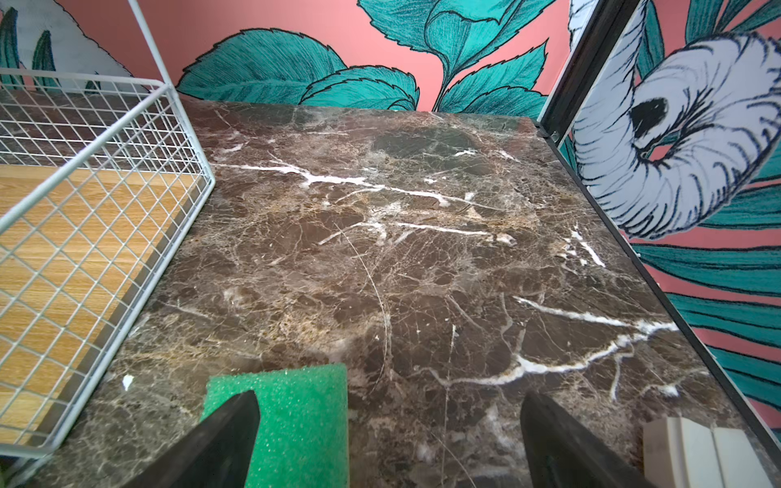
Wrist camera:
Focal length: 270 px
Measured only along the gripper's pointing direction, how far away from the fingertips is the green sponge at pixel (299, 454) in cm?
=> 1.0 cm
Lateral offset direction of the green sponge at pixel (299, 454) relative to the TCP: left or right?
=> left
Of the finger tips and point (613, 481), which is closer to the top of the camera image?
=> the finger tips
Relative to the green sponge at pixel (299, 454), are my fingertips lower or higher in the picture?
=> higher
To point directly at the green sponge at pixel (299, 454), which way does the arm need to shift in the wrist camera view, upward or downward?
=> down
